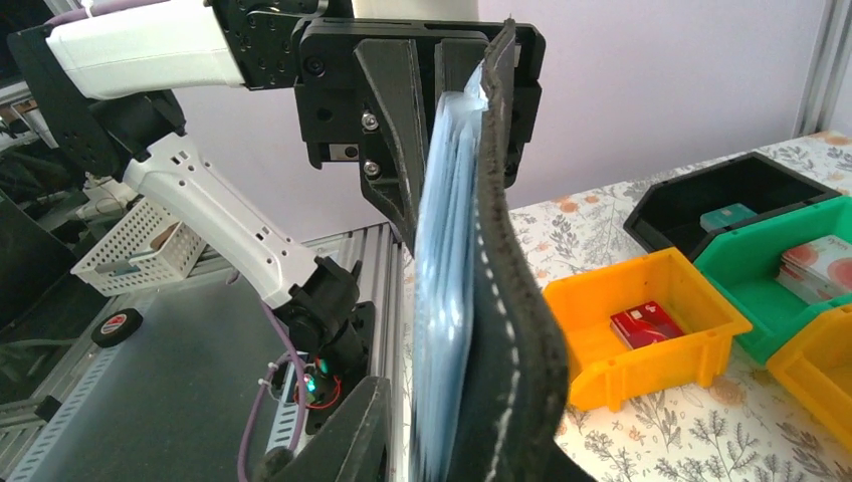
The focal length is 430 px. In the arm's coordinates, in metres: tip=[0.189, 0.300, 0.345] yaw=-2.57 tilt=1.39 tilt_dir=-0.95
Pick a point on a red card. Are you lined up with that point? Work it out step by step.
Red card: at (646, 323)
Where the gripper would land, going straight down: below the picture
Error right in the picture: about 0.155 m
Error up in the picture: about 0.272 m
Picture right, in the arm's axes = (cos(yaw), sin(yaw)) = (cos(-2.57), sin(-2.57)) = (-0.841, -0.541)
Picture up, in the arm's axes = (-sin(yaw), cos(yaw)) = (0.541, -0.841)
Move = error right * picture right + error up * picture up = 0.155 * (-0.841, -0.541) + 0.272 * (0.541, -0.841) = (0.017, -0.313) m
New position = tip + move = (0.189, 0.300) + (0.017, -0.313) = (0.206, -0.013) m
Distance to move = sqrt(0.017^2 + (-0.313)^2) = 0.313 m
Lined up (within 0.02 m)? 0.313 >= 0.02, so no
